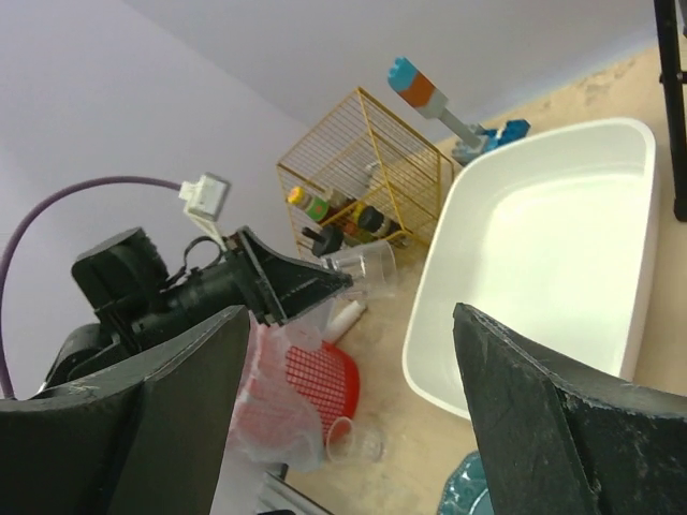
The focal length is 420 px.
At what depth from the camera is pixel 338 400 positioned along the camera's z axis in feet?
2.27

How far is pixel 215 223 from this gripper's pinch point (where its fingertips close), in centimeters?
28.9

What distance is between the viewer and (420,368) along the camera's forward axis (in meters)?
0.56

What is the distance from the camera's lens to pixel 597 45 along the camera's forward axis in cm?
60.4

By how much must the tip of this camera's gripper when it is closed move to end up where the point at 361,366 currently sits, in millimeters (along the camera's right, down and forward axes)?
(18, 166, 609)

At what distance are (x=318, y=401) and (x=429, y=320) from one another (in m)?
0.22

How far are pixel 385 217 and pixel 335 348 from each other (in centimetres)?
25.8

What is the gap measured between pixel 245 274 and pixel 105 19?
68.5 cm

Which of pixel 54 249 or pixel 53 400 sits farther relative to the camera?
pixel 54 249

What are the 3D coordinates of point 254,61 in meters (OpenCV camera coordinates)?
(-0.197, -0.410, 0.850)

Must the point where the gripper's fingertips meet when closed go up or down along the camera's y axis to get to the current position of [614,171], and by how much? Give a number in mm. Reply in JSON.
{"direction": "up", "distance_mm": 131}

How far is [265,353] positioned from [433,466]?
27.1 cm

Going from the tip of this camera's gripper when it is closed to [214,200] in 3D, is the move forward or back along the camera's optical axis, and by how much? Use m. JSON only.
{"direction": "forward", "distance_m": 0.249}

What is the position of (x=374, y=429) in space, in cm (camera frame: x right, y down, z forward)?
(3.5, 26.3, 67.0)

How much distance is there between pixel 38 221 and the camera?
672 mm

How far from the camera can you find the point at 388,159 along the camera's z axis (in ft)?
3.17

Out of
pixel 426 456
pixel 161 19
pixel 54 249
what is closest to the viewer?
pixel 426 456

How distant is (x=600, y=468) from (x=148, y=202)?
83.5 cm

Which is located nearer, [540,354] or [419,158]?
[540,354]

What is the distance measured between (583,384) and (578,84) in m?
0.69

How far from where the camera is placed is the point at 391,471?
60.8 cm

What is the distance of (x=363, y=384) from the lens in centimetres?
73.6

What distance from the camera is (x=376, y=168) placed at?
1.03 m

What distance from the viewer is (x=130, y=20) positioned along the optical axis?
31.09 inches

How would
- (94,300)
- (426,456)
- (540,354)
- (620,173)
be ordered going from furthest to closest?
(426,456)
(620,173)
(94,300)
(540,354)

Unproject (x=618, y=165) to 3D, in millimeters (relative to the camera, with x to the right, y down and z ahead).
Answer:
(319, -118, 499)
